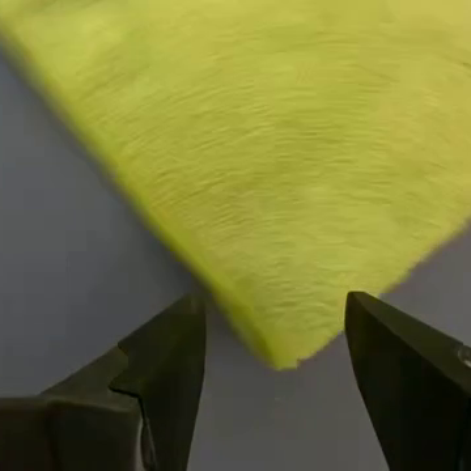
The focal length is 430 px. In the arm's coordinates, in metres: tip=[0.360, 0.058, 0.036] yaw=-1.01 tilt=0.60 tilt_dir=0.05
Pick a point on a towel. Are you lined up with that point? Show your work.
Towel: at (309, 130)
Where the gripper would land, going straight down: (250, 312)
Offset right in the image ≈ 0.017 m
Offset up in the image ≈ 0.058 m
Image right, in the arm's axes = (cos(yaw), sin(yaw)) = (cos(-1.01), sin(-1.01)) = (0.532, -0.847)
Image up, in the arm's axes = (-sin(yaw), cos(yaw)) = (0.847, 0.532)
Move = offset right · image right + offset up · image up = 0.017 · (0.532, -0.847) + 0.058 · (0.847, 0.532) = (0.058, 0.016) m
Target = tip + move = (0.360, 0.058) + (0.058, 0.016) = (0.418, 0.074) m
Distance to move = √(0.058² + 0.016²) = 0.060 m
Lined up (within 0.02 m)? 0.060 ≥ 0.02, so no
